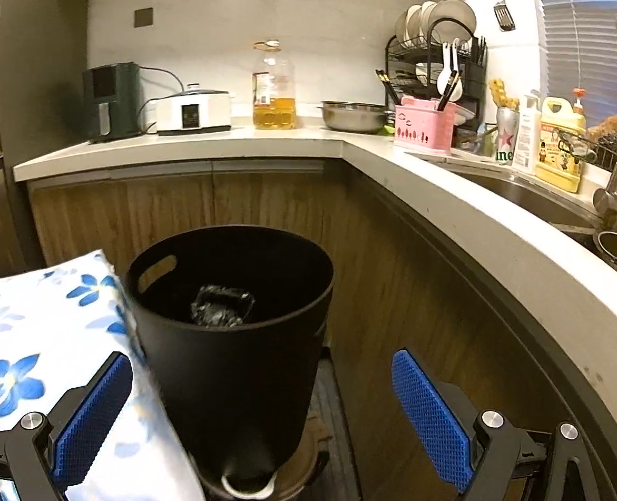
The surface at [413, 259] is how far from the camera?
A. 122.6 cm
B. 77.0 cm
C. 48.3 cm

C

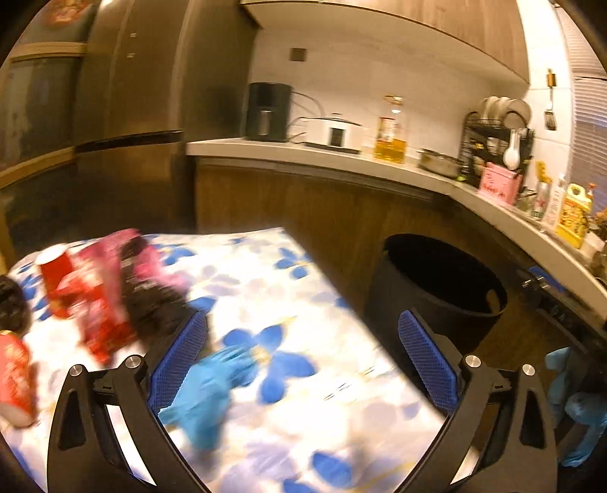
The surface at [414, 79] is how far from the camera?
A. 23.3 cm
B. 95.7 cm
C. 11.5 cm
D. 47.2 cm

B

